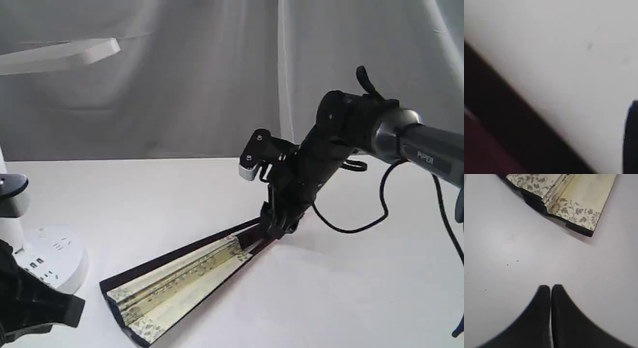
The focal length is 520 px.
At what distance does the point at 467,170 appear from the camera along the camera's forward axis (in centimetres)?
13.2

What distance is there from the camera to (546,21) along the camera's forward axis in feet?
0.465

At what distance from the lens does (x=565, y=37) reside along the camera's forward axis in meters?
0.143

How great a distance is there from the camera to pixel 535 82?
0.465 feet

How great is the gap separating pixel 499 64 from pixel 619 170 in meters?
0.044

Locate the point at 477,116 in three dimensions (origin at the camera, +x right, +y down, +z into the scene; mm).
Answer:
(-19, 8, 135)

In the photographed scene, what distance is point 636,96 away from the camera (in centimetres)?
14.8

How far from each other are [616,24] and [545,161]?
42mm

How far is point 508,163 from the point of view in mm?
136

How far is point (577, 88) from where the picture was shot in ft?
0.473

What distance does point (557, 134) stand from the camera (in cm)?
14.4

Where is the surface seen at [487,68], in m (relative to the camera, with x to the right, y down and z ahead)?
(-0.017, -0.005, 0.138)

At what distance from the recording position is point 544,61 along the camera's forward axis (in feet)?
0.466

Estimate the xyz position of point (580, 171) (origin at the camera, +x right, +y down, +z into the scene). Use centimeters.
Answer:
(0.8, 2.2, 14.6)

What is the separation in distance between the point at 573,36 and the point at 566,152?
31 millimetres
